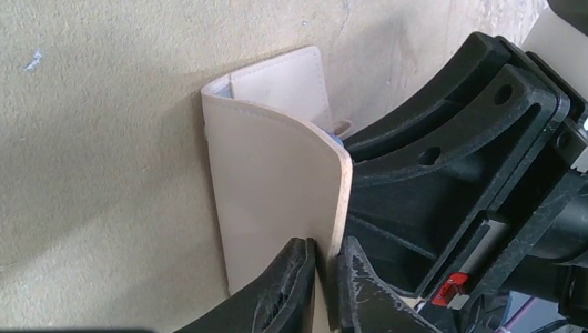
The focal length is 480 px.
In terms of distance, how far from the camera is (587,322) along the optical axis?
1.186 ft

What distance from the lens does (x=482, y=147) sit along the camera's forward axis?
0.156 meters

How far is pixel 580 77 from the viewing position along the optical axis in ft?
0.515

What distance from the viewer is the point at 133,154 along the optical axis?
0.174 metres

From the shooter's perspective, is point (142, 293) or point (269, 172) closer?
point (269, 172)

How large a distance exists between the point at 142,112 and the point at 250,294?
0.100m

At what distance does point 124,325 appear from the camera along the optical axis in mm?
181

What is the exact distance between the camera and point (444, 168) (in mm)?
167

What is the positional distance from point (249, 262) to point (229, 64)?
0.079 m

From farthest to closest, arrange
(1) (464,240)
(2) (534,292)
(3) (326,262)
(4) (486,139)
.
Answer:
1. (2) (534,292)
2. (1) (464,240)
3. (4) (486,139)
4. (3) (326,262)

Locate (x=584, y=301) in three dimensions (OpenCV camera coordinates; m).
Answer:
(0.238, 0.111, 0.364)

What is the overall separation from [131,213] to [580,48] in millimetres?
171

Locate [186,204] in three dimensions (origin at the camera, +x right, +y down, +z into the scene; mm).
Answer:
(-41, 15, 193)

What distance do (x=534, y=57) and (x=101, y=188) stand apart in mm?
167

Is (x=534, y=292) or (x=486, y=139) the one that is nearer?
(x=486, y=139)

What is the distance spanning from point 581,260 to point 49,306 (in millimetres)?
201

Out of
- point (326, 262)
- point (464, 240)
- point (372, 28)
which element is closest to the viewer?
point (326, 262)

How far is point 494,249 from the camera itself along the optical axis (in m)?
0.179

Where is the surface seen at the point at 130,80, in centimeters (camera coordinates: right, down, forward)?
(-5.5, -2.9, 16.8)

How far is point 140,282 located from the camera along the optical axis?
0.183 metres

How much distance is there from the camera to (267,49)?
211 mm

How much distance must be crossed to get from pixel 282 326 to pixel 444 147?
0.352 feet
